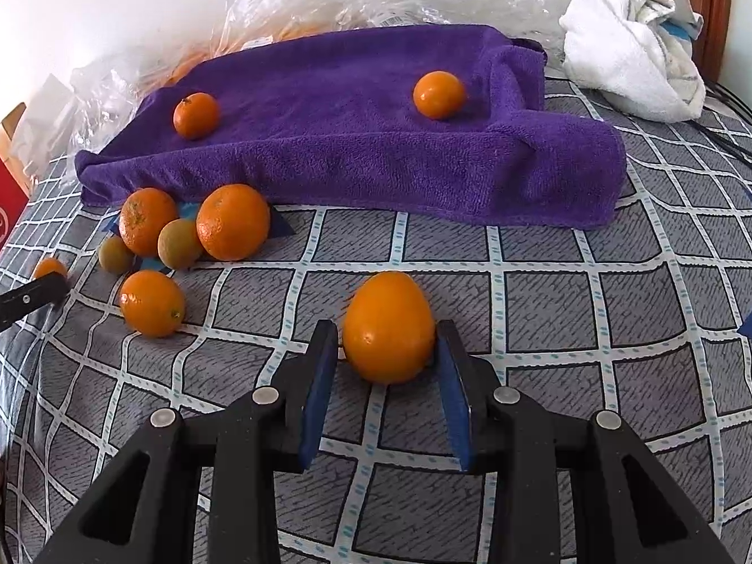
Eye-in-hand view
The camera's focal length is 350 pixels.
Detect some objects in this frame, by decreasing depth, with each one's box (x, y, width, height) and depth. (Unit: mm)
- purple towel: [76, 25, 550, 203]; 238 mm
- brown kiwi: [98, 235, 37, 40]; 163 mm

